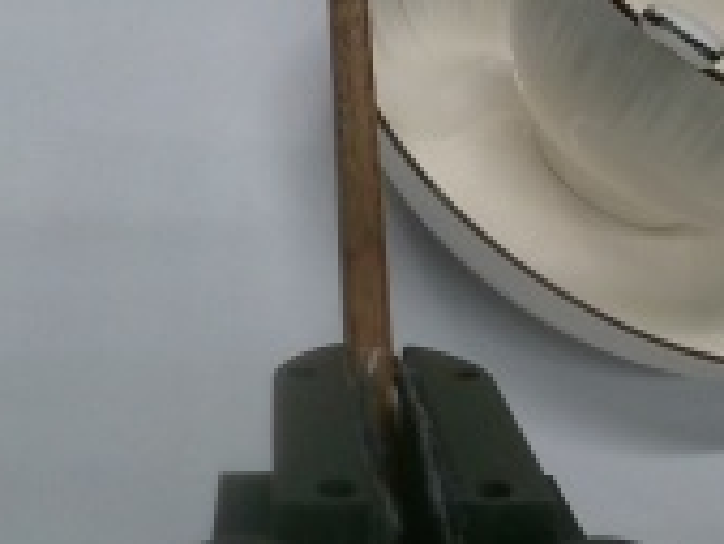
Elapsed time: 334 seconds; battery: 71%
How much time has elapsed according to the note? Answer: The elapsed time is 334 seconds.
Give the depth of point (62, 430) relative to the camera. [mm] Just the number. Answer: 180
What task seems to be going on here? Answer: Handling a thin brown stick
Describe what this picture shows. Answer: A dark gripper holds a thin brown stick-like object over a pale surface, beside a cream cup on a saucer with a dark rim.
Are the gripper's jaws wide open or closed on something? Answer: Closed on something
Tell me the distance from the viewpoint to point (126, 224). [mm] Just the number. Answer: 222
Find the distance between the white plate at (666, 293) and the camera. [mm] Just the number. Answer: 272
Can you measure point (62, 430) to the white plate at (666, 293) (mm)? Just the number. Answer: 174
